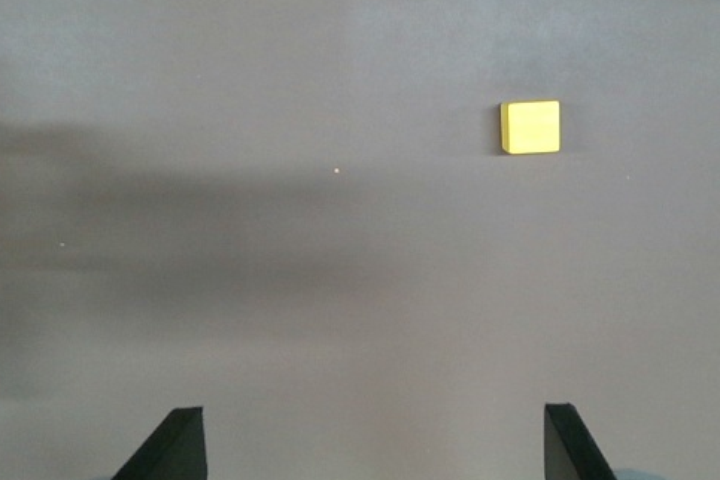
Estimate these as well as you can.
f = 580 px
The yellow block at (531, 122) lies ahead of the gripper tips, along the gripper axis, by 40.8 centimeters.
Depth aside, aligning with the yellow block at (531, 122) needs a move of 12.9 centimeters right and 9.4 centimeters up.
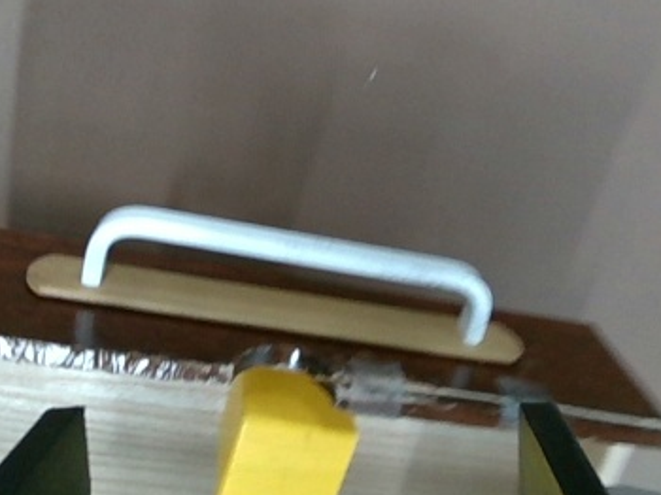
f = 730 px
The handle at (148, 223) lies ahead of the gripper tips, along the gripper axis, by 11.6 centimeters.
Depth aside, aligning with the handle at (148, 223) needs a move of 6.5 centimeters left and 1.9 centimeters up.
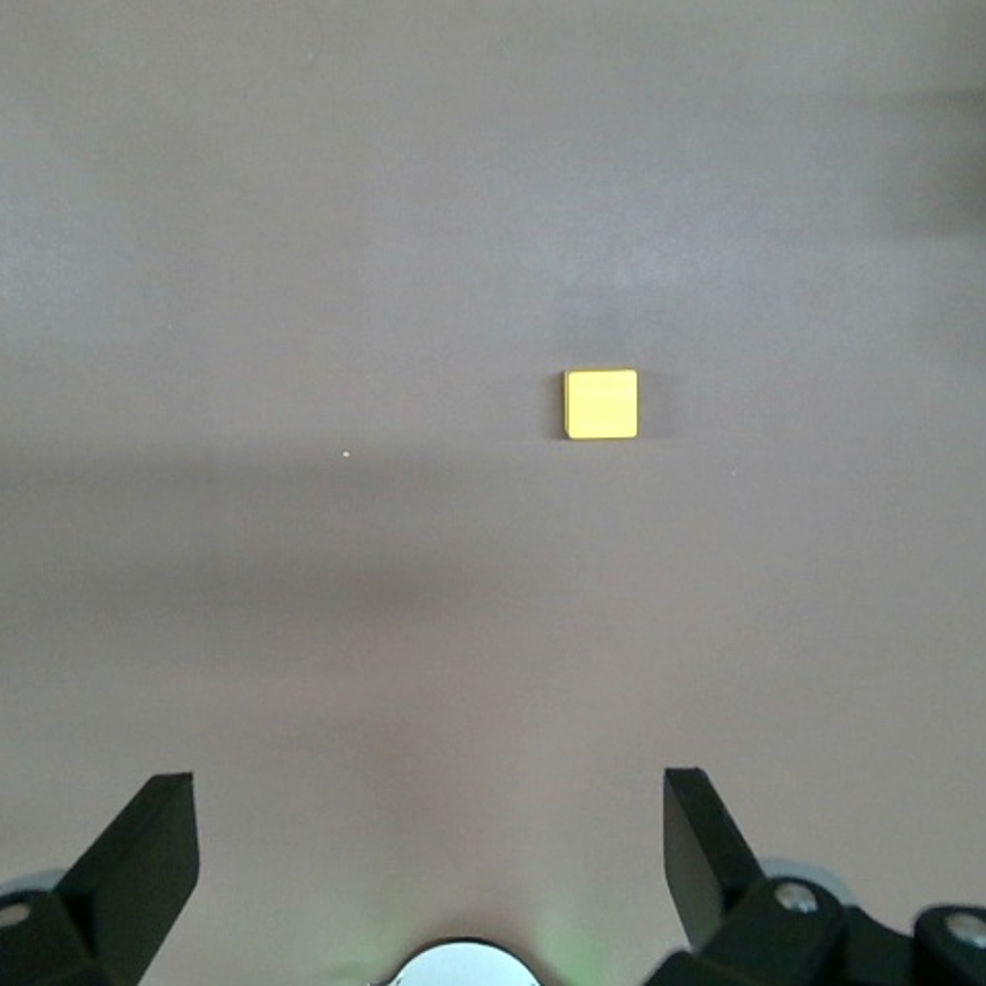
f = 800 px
The yellow block at (598, 395) lies ahead of the gripper tips, along the gripper axis, by 43.1 centimeters.
Depth aside, aligning with the yellow block at (598, 395) needs a move of 9.9 centimeters right and 8.4 centimeters up.
